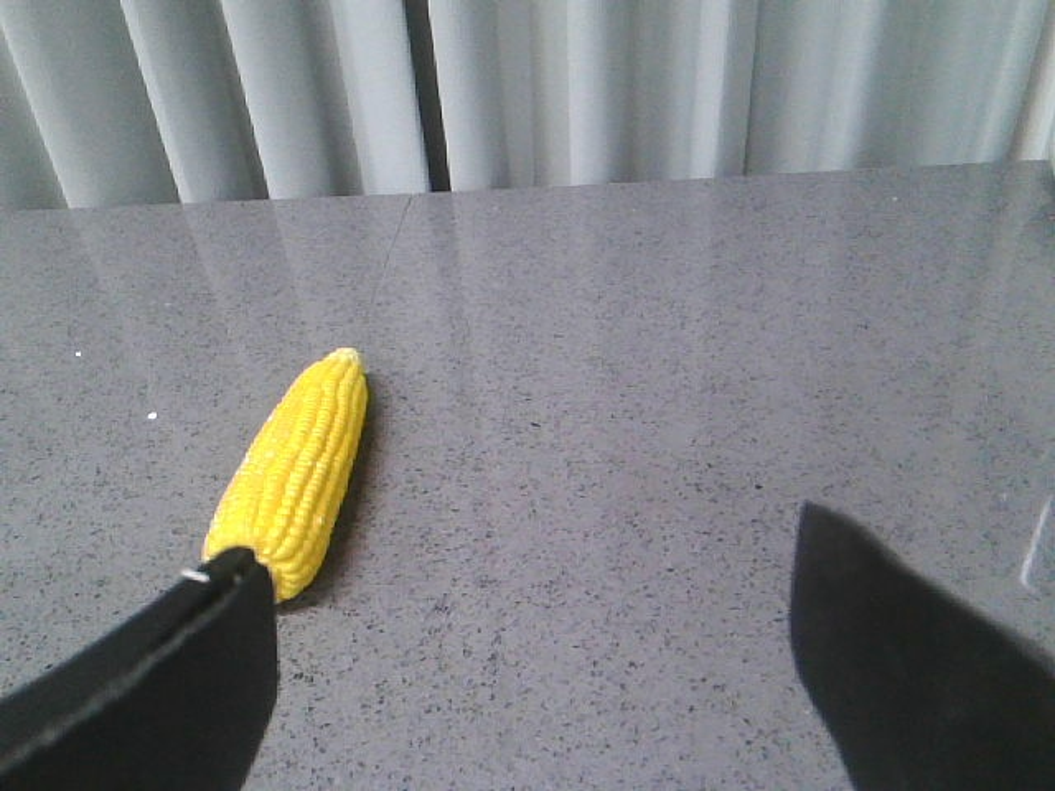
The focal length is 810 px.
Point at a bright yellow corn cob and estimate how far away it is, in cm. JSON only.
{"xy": [281, 503], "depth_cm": 35.3}
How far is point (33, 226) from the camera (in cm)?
74.9
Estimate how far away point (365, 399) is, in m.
0.454
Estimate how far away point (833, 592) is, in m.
0.104
